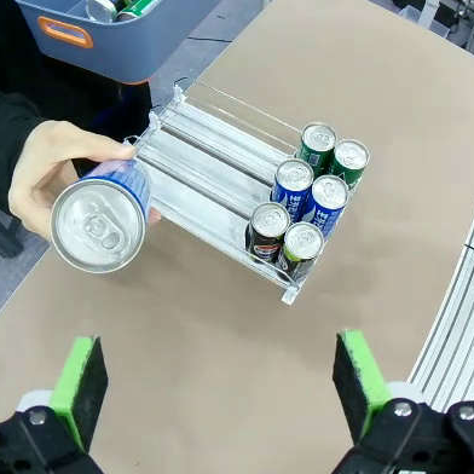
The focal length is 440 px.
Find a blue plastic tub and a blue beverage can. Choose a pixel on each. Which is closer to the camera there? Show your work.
Blue plastic tub: at (126, 51), depth ≈ 43.3 cm
Blue beverage can: at (328, 200), depth ≈ 56.3 cm
Comparison: 43.3 < 56.3
Closer: blue plastic tub
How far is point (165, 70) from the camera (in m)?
2.058
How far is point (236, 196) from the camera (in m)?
0.720
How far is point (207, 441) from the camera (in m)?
0.556
